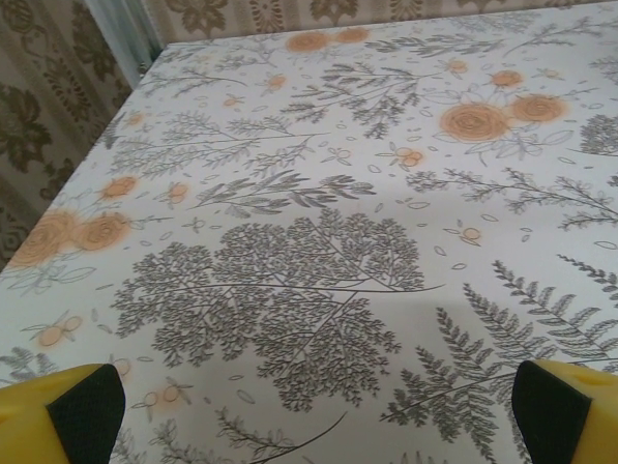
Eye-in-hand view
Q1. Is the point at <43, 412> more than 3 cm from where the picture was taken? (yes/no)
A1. yes

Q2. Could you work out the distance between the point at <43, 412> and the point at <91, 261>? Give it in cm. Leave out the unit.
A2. 18.0

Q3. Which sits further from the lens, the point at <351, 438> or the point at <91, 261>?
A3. point at <91, 261>

